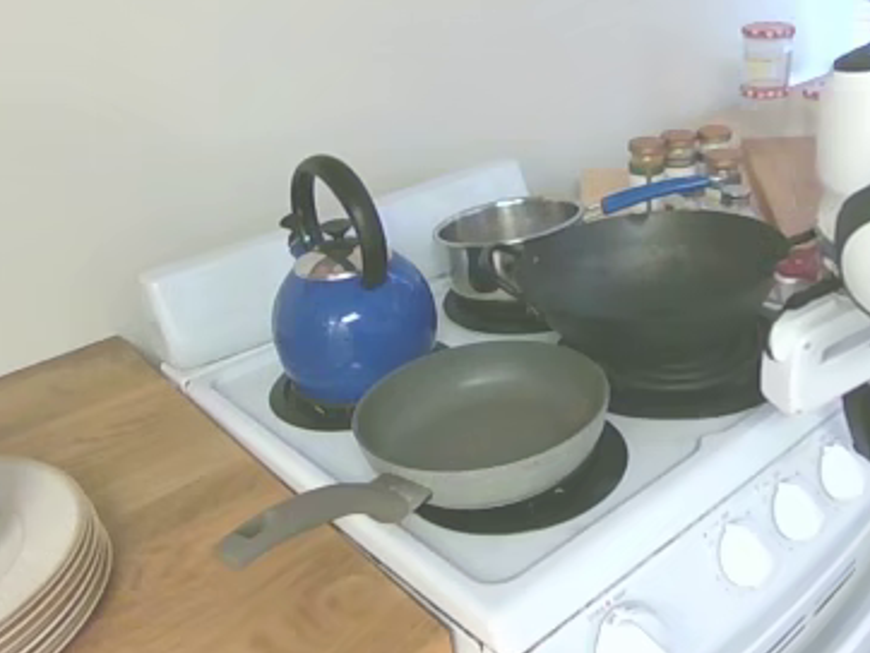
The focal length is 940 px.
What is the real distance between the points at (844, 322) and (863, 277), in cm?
14.6
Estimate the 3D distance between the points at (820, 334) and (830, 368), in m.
0.036
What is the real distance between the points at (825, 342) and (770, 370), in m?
0.046
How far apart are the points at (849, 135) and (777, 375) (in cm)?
18.3
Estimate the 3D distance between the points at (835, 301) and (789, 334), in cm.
4.5
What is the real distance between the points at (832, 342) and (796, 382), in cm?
4.0
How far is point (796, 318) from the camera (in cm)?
66.7
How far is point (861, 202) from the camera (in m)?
0.533
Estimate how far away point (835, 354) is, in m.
0.683
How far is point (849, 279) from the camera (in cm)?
54.8
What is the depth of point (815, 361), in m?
0.673
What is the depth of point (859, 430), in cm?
76.7
